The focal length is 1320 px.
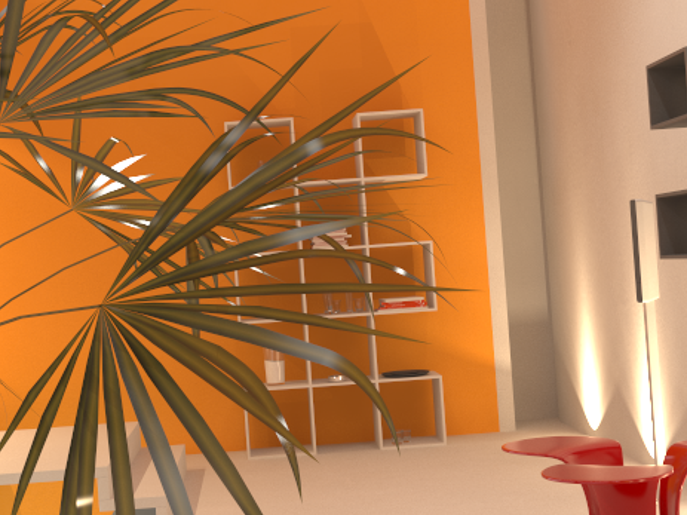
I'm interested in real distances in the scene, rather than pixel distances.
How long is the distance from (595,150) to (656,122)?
71.9 inches

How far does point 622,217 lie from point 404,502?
1.90 meters

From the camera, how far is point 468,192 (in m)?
8.25

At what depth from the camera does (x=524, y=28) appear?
28.8 feet

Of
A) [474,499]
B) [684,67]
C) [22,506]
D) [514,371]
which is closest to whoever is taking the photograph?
[684,67]

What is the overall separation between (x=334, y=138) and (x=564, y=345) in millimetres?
6521

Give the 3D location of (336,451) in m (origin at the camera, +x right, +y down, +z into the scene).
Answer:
(-0.05, 1.16, 7.85)

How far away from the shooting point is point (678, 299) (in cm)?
603

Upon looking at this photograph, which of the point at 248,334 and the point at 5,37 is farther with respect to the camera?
the point at 5,37

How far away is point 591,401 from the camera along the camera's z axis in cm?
773

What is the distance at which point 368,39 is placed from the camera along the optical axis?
27.0 ft

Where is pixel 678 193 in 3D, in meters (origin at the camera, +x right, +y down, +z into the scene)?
(1.29, -0.25, 5.14)

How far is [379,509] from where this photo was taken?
19.7 feet

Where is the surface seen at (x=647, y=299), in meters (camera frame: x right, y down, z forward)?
(1.31, 0.18, 5.75)

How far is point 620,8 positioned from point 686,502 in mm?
2438

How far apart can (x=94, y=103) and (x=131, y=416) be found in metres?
5.72

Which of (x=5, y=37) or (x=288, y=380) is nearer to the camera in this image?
(x=5, y=37)

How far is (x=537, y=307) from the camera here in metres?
8.78

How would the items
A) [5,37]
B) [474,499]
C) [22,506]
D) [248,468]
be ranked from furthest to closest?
1. [22,506]
2. [248,468]
3. [474,499]
4. [5,37]

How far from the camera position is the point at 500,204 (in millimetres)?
8776

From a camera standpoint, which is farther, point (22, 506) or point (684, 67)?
point (22, 506)

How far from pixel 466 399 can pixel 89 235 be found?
2.56 m

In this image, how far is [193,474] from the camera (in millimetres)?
7345
